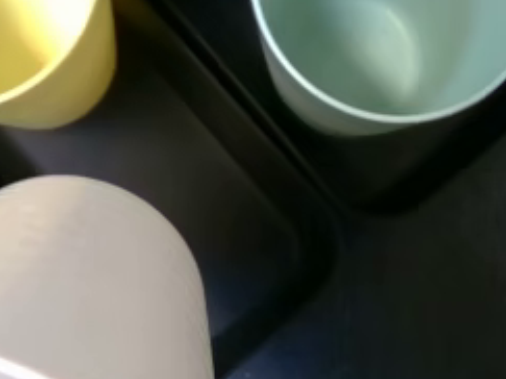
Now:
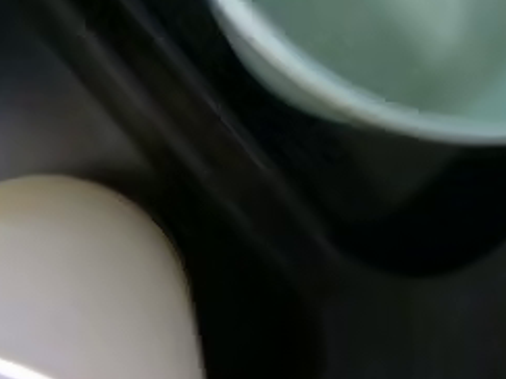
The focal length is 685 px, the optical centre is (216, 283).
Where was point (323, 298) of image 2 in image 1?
[336, 252]
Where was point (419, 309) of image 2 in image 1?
[398, 259]
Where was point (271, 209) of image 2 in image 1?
[303, 195]
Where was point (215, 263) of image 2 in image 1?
[267, 228]
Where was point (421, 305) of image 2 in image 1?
[399, 257]
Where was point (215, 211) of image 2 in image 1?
[268, 195]
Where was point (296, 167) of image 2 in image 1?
[318, 169]
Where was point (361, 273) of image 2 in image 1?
[360, 236]
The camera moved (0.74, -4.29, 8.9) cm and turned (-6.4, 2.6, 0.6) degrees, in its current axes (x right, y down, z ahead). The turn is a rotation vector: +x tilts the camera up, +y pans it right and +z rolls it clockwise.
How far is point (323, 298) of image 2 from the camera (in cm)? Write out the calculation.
Match in image 1: (336, 252)
Lens distortion: small
Without the rotation = (336, 252) rotated by (6.4, -2.6, -0.6) degrees = (305, 174)
Disparity in y = 174 - 298 = -124 px
Pixels from centre = 174 - 283 = -109 px
Depth = (focal length * move down - pixels from centre * move ahead) / disparity = (685 * (-4.29) - (-109) * 8.9) / (-124) = (-2938.65 - (-970.1)) / (-124) = -1968.55 / (-124) = 15.9 cm
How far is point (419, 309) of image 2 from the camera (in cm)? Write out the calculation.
Match in image 1: (398, 259)
Lens distortion: small
Without the rotation = (398, 259) rotated by (6.4, -2.6, -0.6) degrees = (366, 181)
Disparity in y = 181 - 309 = -128 px
Pixels from centre = 181 - 283 = -102 px
Depth = (focal length * move down - pixels from centre * move ahead) / disparity = (685 * (-4.29) - (-102) * 8.9) / (-128) = (-2938.65 - (-907.8)) / (-128) = -2030.85 / (-128) = 15.9 cm
